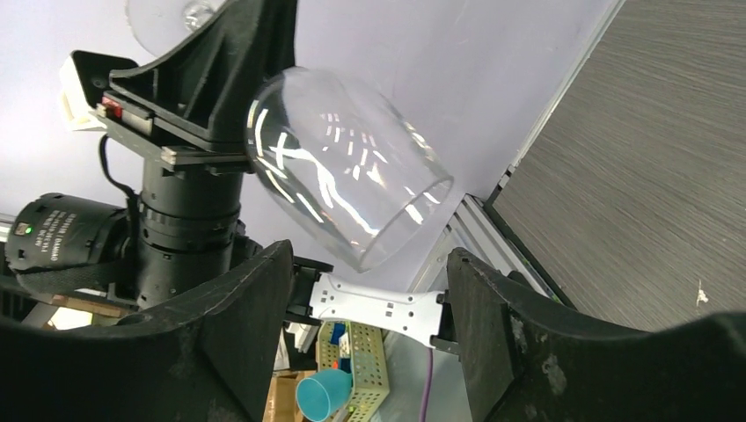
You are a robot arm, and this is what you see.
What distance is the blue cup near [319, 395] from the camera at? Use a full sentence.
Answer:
From where the picture was taken, the blue cup near [319, 395] is about 73.2 centimeters away.
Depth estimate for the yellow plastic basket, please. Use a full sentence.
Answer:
The picture puts the yellow plastic basket at a depth of 74.9 centimeters.
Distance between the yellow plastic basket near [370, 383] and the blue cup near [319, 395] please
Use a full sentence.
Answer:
Between the yellow plastic basket near [370, 383] and the blue cup near [319, 395], the distance is 10.1 centimeters.
